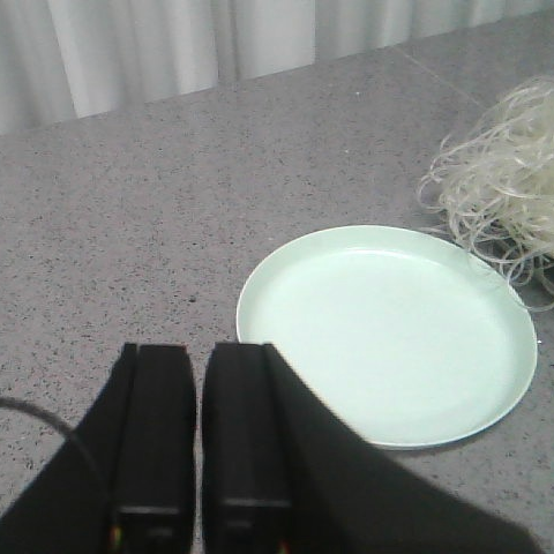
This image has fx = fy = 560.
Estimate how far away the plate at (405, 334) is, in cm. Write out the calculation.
Real size ≈ 18.3 cm
Edges: (288, 243), (505, 414)
Size in pixels = sqrt((505 - 288)^2 + (414 - 243)^2) = 276 px
Distance from the camera = focal length * real size / size in pixels = 560 * 18.3 / 276 = 37.1 cm
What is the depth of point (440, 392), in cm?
34.4
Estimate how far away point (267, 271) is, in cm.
42.2
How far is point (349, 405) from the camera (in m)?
0.344
